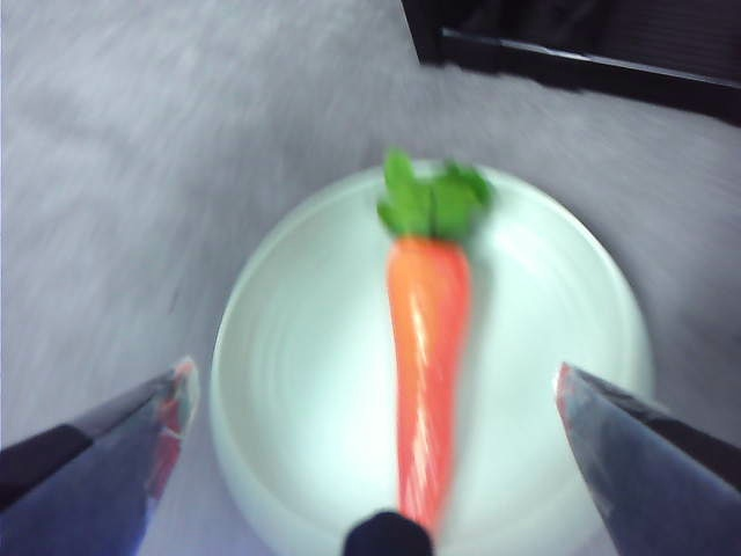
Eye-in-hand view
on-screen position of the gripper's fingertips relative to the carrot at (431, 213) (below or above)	Below.
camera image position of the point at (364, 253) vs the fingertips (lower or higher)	Higher.
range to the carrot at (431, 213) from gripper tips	12 cm.
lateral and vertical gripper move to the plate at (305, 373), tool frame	Left 4 cm, down 8 cm.
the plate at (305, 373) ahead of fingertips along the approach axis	12 cm.
